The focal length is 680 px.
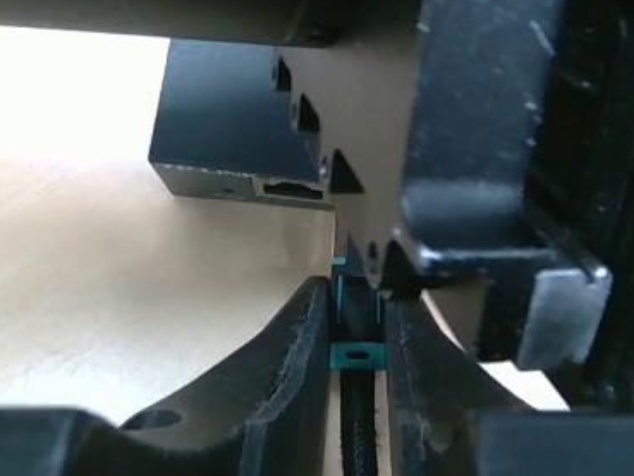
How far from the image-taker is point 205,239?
158mm

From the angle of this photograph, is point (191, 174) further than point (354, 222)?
Yes

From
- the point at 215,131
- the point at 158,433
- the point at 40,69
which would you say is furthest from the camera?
the point at 40,69

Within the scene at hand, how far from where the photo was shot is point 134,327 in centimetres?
15.4

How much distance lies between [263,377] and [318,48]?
0.043 m

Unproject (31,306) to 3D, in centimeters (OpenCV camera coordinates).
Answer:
(-6.2, 1.5, 15.5)

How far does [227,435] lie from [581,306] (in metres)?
0.035

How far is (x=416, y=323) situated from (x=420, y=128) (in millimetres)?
67

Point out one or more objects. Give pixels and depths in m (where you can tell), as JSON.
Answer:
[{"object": "black cable", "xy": [366, 475]}, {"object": "teal plug", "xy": [354, 346], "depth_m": 0.132}]

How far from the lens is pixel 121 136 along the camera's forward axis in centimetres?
16.4

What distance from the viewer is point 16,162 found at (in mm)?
163

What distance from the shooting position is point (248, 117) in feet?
0.461

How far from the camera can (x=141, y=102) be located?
166mm

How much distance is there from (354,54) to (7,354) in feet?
0.400

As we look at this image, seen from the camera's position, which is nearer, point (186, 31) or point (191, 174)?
point (186, 31)

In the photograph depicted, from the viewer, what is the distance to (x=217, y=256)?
0.157 metres

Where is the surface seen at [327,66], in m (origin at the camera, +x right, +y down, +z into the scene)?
(0.001, -0.018, 0.072)

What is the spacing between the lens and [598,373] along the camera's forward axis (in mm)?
59
